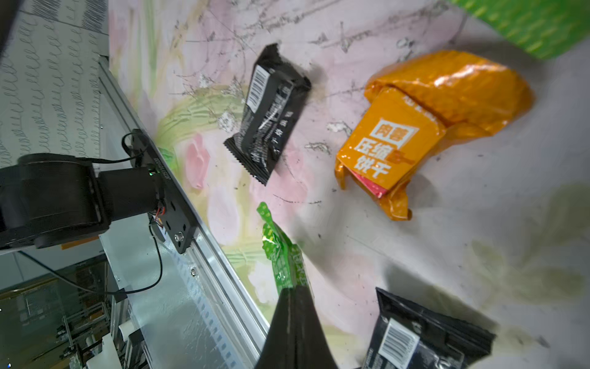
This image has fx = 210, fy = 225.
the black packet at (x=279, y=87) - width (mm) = 40
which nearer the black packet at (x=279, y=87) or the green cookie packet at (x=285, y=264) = green cookie packet
